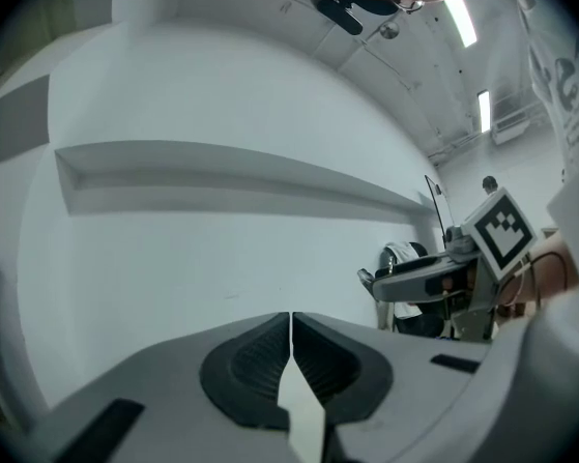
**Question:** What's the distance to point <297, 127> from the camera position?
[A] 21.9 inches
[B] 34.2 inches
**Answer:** [A] 21.9 inches

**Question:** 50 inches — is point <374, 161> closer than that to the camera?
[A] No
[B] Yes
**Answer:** [B] Yes

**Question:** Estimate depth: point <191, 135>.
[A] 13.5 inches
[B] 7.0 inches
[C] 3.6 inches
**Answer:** [A] 13.5 inches

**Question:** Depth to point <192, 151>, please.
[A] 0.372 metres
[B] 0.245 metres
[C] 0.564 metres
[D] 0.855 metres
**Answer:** [A] 0.372 metres

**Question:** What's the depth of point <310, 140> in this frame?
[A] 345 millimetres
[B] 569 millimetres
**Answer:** [B] 569 millimetres

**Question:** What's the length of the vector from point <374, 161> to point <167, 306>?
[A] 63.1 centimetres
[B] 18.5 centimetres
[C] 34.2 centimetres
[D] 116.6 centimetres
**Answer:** [D] 116.6 centimetres

